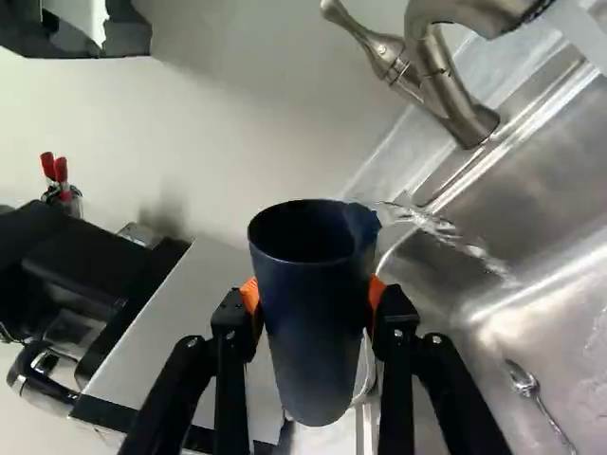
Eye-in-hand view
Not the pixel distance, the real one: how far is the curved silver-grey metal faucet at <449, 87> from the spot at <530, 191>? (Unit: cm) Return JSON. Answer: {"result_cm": 18.4}
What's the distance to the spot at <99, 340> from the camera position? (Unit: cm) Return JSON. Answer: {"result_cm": 34.8}
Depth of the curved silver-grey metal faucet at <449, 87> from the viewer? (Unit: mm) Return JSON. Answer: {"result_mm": 245}
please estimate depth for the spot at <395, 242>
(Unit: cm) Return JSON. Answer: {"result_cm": 39.9}
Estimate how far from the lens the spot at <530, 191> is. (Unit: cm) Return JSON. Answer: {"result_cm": 30.0}
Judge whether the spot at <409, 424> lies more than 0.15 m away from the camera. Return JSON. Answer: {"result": false}
